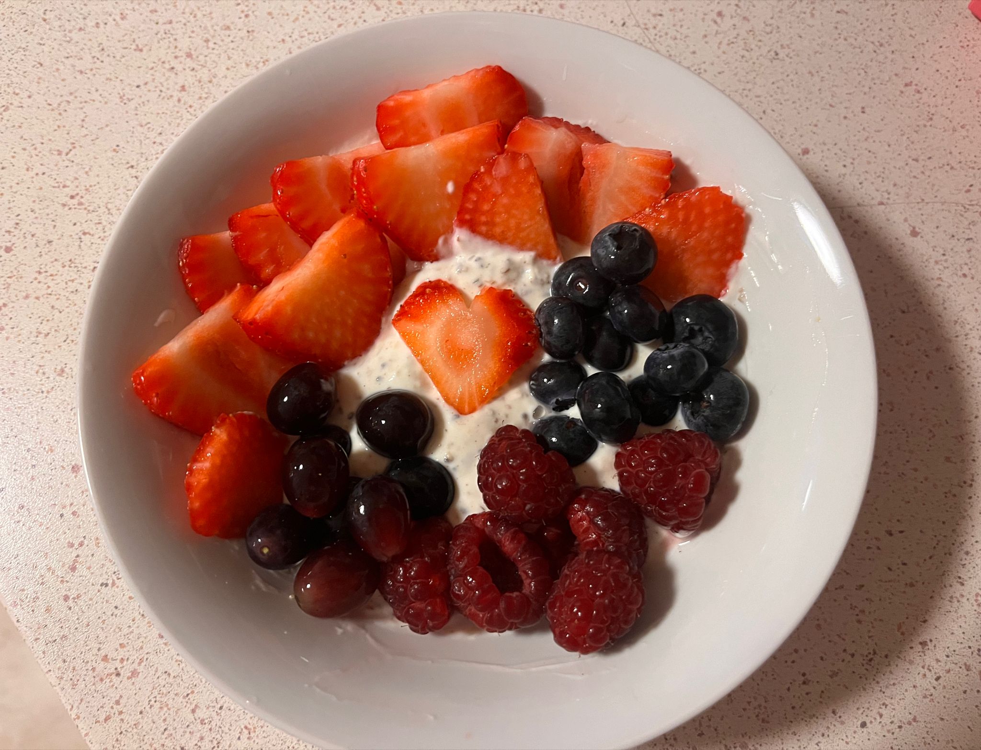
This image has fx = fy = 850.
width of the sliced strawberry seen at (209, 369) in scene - 0.03 metres
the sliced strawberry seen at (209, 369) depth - 0.21 metres
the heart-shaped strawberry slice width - 0.03 metres
